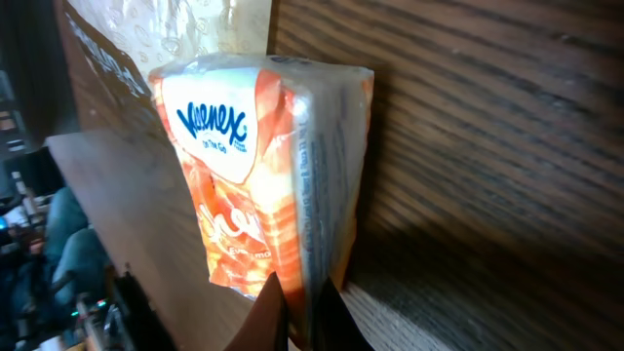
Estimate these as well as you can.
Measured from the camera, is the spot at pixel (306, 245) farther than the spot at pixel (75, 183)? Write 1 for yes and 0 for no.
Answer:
0
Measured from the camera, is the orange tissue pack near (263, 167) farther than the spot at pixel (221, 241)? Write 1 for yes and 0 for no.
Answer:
0
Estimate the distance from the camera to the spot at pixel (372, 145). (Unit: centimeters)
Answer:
around 8.3 centimeters
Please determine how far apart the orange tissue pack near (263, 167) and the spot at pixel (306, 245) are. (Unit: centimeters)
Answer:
around 1.9 centimeters
